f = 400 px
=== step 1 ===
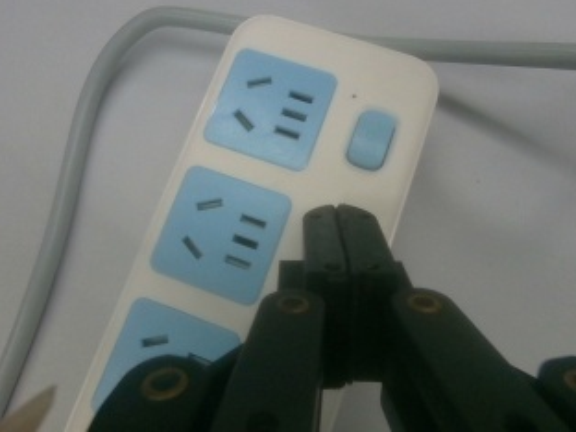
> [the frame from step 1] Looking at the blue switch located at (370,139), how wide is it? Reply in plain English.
About 1.2 centimetres across.
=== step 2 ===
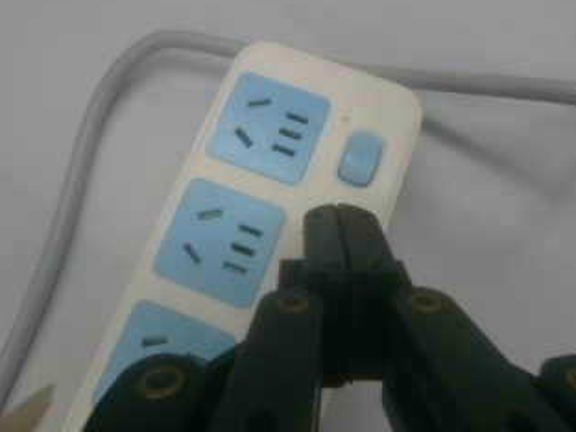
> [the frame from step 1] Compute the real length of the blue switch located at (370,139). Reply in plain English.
About 1.8 centimetres, I think.
